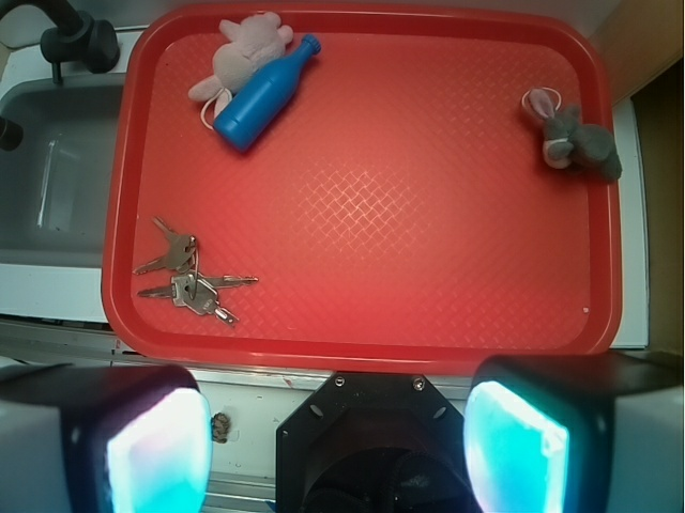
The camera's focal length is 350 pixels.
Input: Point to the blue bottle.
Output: (263,93)
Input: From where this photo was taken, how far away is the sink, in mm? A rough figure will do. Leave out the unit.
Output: 336
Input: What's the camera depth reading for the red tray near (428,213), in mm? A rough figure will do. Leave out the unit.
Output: 299
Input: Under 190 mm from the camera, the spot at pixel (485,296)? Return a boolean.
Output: false
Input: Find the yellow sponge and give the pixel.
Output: not visible
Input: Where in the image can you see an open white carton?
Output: not in the image
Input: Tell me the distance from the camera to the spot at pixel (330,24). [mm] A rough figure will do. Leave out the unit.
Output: 313
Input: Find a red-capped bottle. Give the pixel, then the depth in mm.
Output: not in this picture
